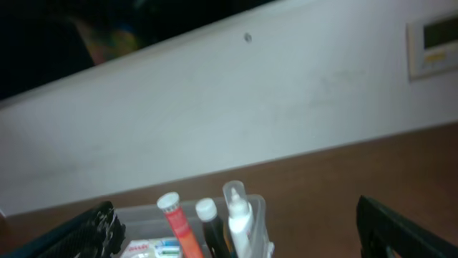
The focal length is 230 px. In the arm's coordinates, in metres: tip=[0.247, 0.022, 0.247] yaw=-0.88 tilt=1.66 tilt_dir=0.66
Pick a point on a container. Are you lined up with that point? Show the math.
Container: at (144, 219)
Where the gripper would land if lowered vertically: below the image
Error right in the image: about -0.223 m
Error up in the image: about 0.281 m
Image right, in the arm's axes = (cos(yaw), sin(yaw)) = (cos(-0.88), sin(-0.88)) = (0.637, -0.771)
Image up, in the arm's axes = (-sin(yaw), cos(yaw)) = (0.771, 0.637)
Move = error right * image right + error up * image up = -0.223 * (0.637, -0.771) + 0.281 * (0.771, 0.637) = (0.075, 0.351) m
New position = tip + move = (0.247, 0.022) + (0.075, 0.351) = (0.322, 0.373) m
Distance to move = sqrt(0.075^2 + 0.351^2) = 0.359 m
Lined up (within 0.02 m)? 0.359 >= 0.02, so no
